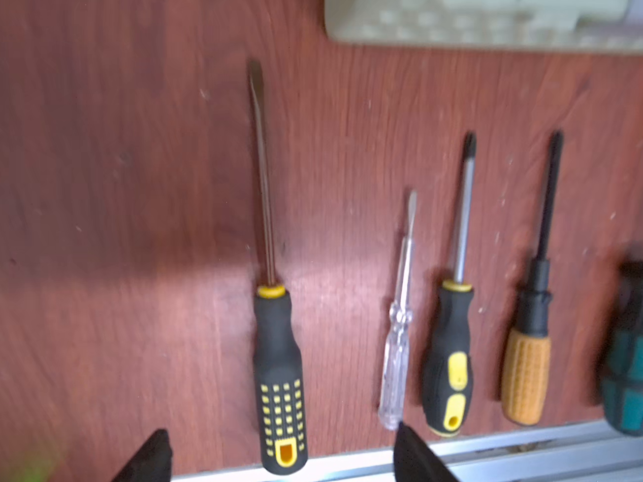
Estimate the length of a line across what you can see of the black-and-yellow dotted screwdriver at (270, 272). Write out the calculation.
True span ~ 19.3 cm
Opposite edges: (254, 59), (286, 475)
Apparent span = sqrt((286 - 254)**2 + (475 - 59)**2) = 417 px
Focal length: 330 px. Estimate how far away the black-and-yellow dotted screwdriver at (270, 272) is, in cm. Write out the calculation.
Distance from the camera = focal length * true span / apparent span = 330 * 19.3 / 417 = 15.3 cm
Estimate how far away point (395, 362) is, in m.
0.192
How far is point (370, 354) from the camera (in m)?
0.197
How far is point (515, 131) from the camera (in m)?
0.177
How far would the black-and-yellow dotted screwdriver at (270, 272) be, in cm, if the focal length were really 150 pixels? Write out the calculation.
Distance from the camera = focal length * true span / apparent span = 150 * 19.3 / 417 = 6.9 cm
